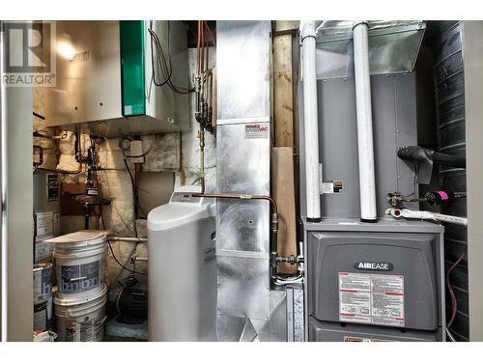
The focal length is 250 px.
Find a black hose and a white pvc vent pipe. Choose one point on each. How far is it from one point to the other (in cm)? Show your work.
Black hose: pixel (430, 156), depth ≈ 85.2 cm
White pvc vent pipe: pixel (310, 122), depth ≈ 90.3 cm
Difference in the image plane ≈ 41.9 cm
Depth difference = 90.3 − 85.2 = 5.1 cm
Distance = √(difference in the image plane² + depth difference²) = √(41.9² + 5.1²) = 42.2 cm
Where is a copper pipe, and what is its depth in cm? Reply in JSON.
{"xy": [60, 170], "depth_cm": 165.7}
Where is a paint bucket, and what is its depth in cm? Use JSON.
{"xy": [79, 264], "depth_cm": 130.3}
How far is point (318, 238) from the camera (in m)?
0.84
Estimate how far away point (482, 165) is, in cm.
57.6
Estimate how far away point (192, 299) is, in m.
1.12
